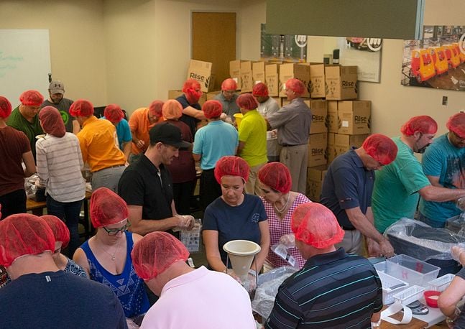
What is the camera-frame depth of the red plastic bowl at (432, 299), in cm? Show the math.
Edge pixels: (432, 290), (432, 307)
Real size parallel to the image plane ~ 9.6 cm
Size in pixels = 307 - 290 = 17 px
Focal length ~ 520 px
Depth = focal length * real size / size in pixels = 520 * 9.6 / 17 = 293.6 cm
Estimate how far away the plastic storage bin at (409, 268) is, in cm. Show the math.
Edge pixels: (386, 260), (435, 278)
Real size parallel to the image plane ~ 31.3 cm
Size in pixels = sqrt((435 - 386)**2 + (278 - 260)**2) = 52 px
Depth = focal length * real size / size in pixels = 520 * 31.3 / 52 = 313.0 cm
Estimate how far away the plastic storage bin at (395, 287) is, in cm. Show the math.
Edge pixels: (384, 272), (384, 305)
Real size parallel to the image plane ~ 17.6 cm
Size in pixels = 305 - 272 = 33 px
Depth = focal length * real size / size in pixels = 520 * 17.6 / 33 = 277.3 cm
